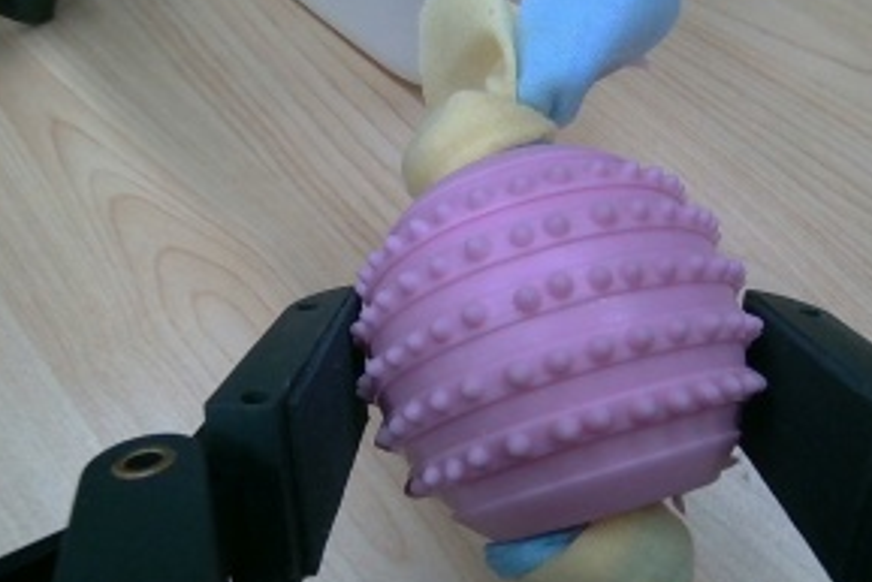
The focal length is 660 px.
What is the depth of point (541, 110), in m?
0.092
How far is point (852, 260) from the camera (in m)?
0.200
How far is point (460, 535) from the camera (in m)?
0.170
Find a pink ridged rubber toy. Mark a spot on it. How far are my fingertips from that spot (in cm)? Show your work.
Where the fingertips would meet: pixel (548, 351), depth ≈ 11.2 cm
Pink ridged rubber toy: pixel (556, 333), depth ≈ 6.9 cm
Forward = object depth − fingertip depth = 6.9 − 11.2 = -4.3 cm
Right of the fingertips ≈ -0.3 cm
Down from the fingertips ≈ -0.4 cm
Distance = √(forward² + right² + down²) = √((-4.3)² + (-0.3)² + (-0.4)²) = 4.3 cm
